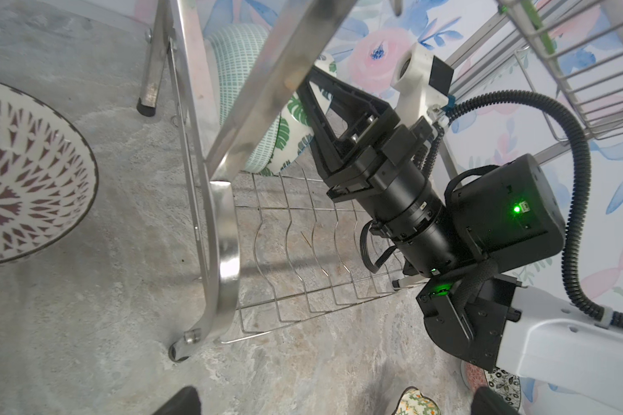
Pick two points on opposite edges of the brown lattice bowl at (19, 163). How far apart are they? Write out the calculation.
Real size ≈ 10.0 cm
Edges: (20, 91), (20, 257)
Size in the image = 257 - 91 = 166 px
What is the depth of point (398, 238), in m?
0.255
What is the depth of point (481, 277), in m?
0.231
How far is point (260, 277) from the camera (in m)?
0.307
